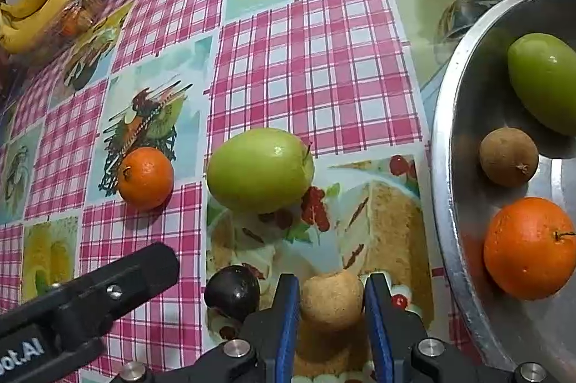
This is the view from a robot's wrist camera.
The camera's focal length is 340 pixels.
As a shutter curtain closes across the frame starting from the left, which is hidden last, the small orange near (145,178) or the green apple?
1) the green apple
2) the small orange
Answer: 1
Taking error as where the robot ended minus where it should be, in image x increasing rightward: if it should be at the green apple but ended at the small orange near (145,178), is the error negative or positive?
1) negative
2) positive
Answer: 1
If the dark plum were pushed straight away from the small tan round fruit near (331,298), which way would it move from the camera's view, right or left?
1) right
2) left
Answer: 2
If the gripper were directly over the small tan round fruit near (331,298) but should be over the dark plum, which way should it shift to correct the error, right or left?
1) left
2) right
Answer: 1
